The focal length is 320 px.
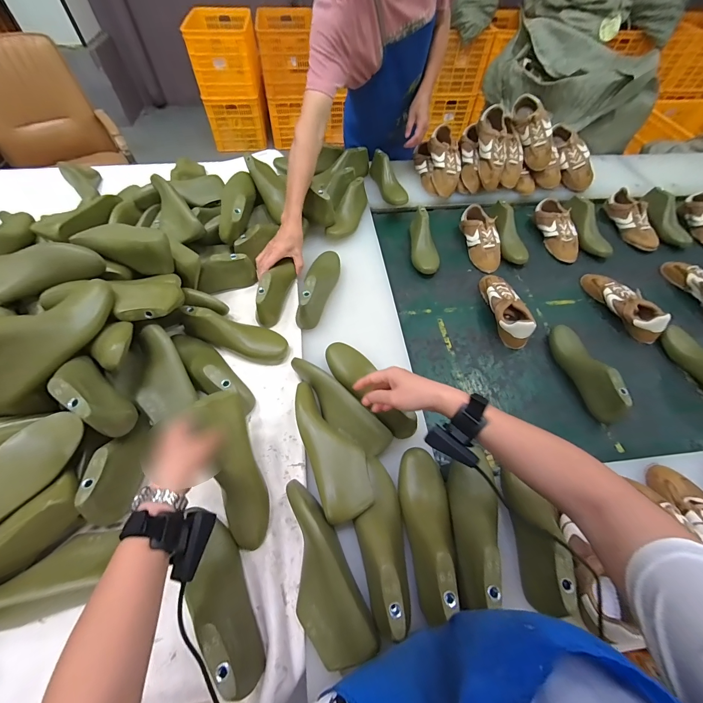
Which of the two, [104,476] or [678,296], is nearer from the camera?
[104,476]

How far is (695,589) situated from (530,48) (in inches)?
75.25

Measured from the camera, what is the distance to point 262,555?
480 mm

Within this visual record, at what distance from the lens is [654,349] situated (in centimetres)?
78.9

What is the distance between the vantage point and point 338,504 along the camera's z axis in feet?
1.57

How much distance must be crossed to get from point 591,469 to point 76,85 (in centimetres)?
248.2

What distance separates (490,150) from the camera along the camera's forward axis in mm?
956

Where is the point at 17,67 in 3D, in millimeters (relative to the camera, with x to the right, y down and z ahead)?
(-1531, -1303, 1450)

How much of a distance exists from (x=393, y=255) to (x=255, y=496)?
72.9 cm

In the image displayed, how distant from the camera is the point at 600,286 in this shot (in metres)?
0.84

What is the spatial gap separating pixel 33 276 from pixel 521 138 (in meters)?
1.32

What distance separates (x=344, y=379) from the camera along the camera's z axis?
62.5 centimetres

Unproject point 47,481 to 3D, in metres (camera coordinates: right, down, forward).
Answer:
(-0.438, 0.187, 0.456)

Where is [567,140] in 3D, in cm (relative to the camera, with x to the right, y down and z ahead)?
(71.4, -69.6, 104.4)

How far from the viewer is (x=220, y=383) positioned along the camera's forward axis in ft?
1.83

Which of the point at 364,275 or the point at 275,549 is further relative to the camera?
the point at 364,275

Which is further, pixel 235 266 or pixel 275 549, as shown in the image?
pixel 235 266

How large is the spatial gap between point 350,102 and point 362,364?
956 millimetres

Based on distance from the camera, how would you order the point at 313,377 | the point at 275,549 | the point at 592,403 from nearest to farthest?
the point at 275,549, the point at 313,377, the point at 592,403

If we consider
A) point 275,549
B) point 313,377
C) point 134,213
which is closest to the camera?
point 275,549

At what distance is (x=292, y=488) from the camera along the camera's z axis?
0.48m

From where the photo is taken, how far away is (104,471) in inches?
18.20

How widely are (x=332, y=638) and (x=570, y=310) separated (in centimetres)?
90.2
